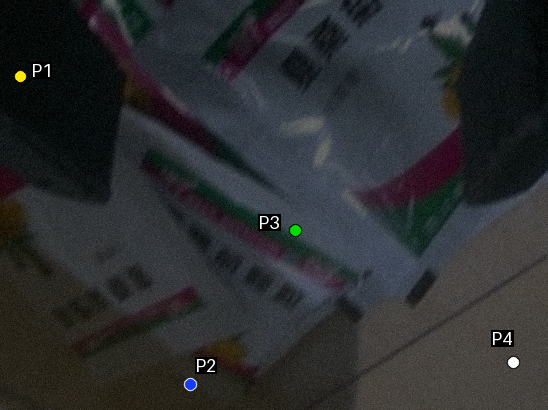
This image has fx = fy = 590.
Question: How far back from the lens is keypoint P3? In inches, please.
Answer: 5.6

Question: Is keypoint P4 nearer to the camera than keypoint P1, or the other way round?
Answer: keypoint P1

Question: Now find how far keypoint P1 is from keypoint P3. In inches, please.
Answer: 3.0

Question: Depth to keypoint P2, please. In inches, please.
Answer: 7.7

